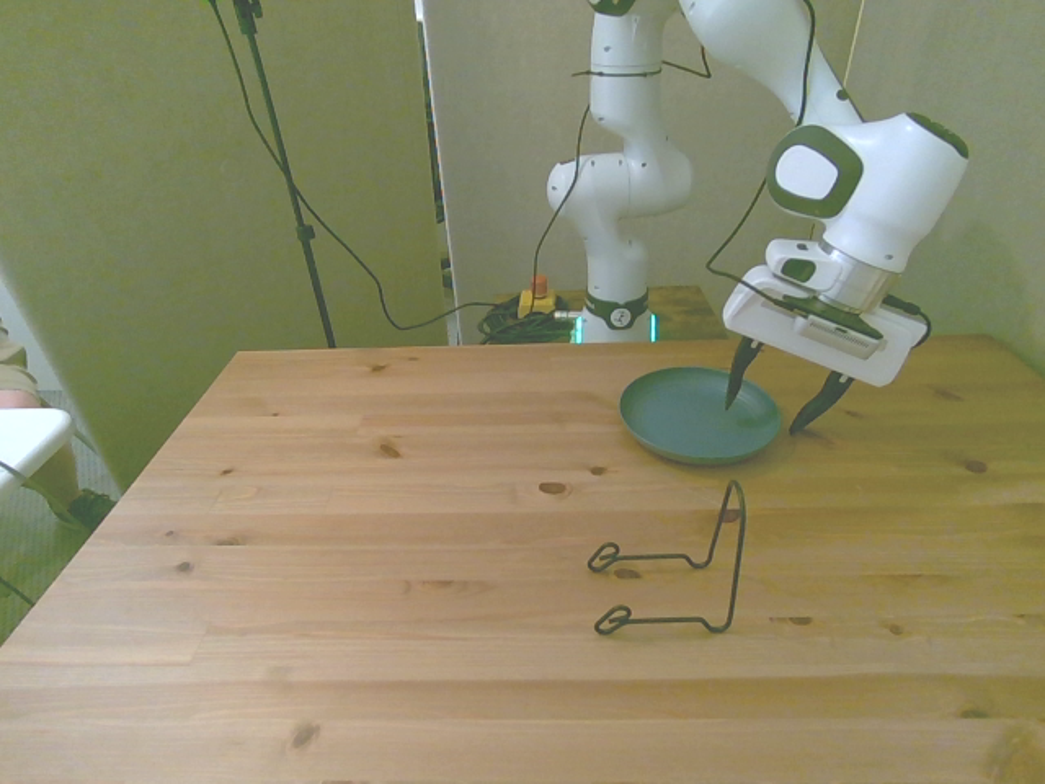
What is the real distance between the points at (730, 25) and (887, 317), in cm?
36.5
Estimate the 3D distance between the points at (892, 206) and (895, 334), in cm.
14.4
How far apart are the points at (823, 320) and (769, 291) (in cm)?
6.6
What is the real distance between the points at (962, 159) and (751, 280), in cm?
20.6
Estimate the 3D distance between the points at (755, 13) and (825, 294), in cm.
32.1
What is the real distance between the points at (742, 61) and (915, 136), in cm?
24.7
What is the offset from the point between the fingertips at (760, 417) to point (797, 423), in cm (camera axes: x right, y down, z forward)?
3.9, 0.7, -1.6
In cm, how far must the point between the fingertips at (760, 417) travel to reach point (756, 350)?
9.5
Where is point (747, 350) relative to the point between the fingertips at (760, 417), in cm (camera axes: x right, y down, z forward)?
-3.2, -7.9, -4.7
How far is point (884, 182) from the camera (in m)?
0.597
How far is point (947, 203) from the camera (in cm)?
59.6
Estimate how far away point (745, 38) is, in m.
0.715
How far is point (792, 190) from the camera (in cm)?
65.6
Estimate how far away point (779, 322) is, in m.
0.698
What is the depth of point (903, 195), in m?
0.590
